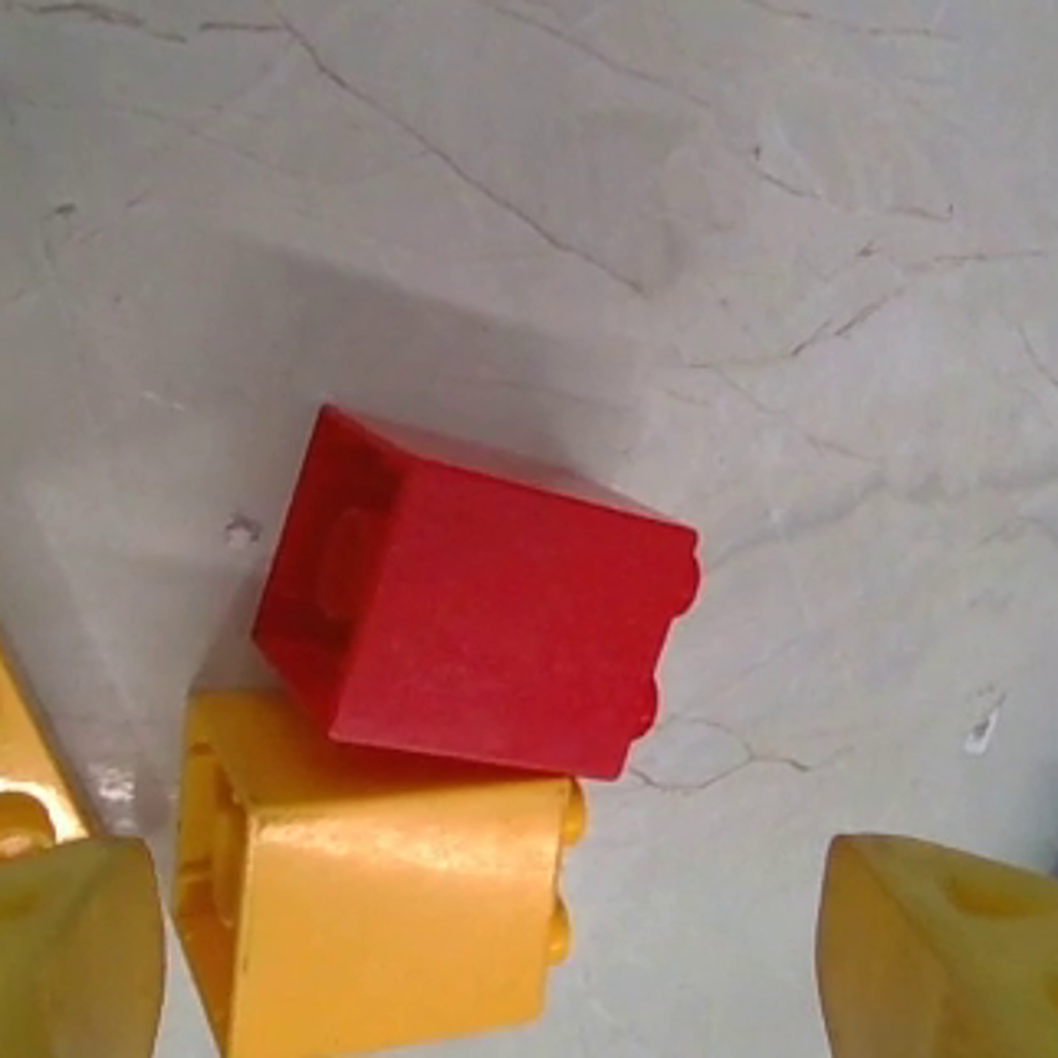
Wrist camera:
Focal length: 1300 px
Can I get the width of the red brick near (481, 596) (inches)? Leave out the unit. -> 1.3
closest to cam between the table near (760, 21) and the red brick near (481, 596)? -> red brick
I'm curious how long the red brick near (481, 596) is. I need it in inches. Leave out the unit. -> 1.9
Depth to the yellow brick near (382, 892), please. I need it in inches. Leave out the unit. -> 5.6
